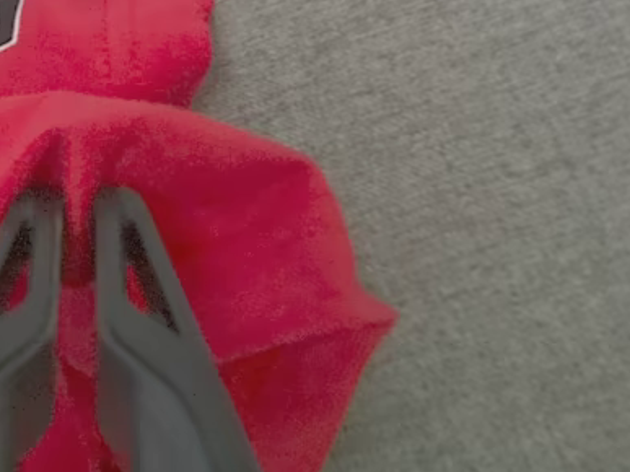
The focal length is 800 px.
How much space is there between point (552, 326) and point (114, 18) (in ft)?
0.275

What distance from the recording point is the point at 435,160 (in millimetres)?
139

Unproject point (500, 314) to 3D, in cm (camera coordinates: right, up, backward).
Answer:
(2.5, -1.1, -13.1)

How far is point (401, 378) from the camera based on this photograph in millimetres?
130

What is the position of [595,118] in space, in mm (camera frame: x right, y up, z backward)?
(42, 19, -140)

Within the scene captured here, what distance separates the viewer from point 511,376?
0.424ft

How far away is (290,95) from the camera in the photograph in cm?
14.5

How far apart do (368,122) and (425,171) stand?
0.012 m

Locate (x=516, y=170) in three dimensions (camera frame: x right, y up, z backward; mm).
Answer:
(30, 11, -138)

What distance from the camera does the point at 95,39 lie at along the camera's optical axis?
0.134 meters

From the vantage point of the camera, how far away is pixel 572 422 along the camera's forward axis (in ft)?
0.417

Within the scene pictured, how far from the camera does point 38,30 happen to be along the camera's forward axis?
0.132 meters

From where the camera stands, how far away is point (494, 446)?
127 millimetres

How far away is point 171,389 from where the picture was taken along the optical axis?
0.071 m

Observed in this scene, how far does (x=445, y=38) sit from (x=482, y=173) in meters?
0.025
